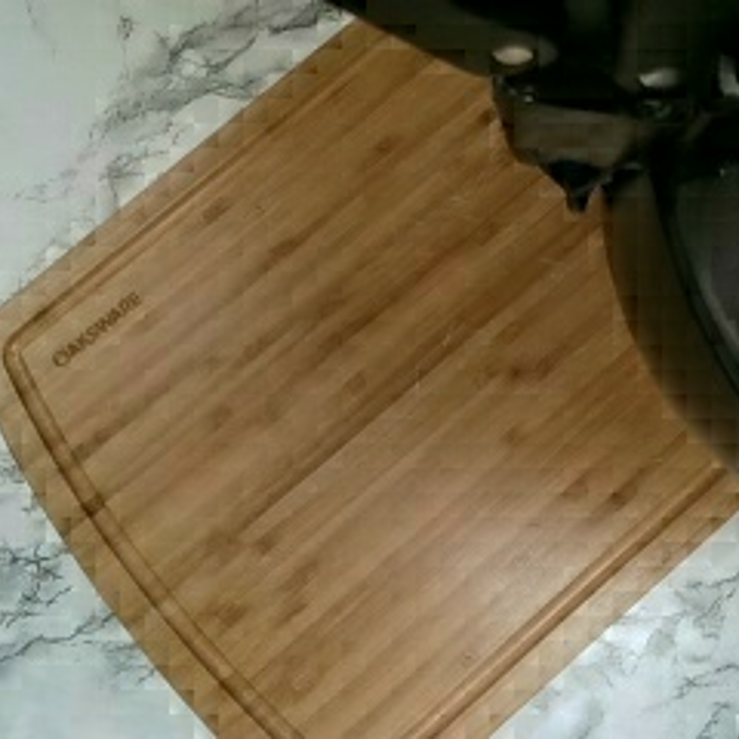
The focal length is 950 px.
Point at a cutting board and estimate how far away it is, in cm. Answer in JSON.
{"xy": [346, 417], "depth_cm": 43.4}
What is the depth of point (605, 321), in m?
0.43
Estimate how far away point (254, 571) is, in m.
0.43
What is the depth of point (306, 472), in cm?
43.1
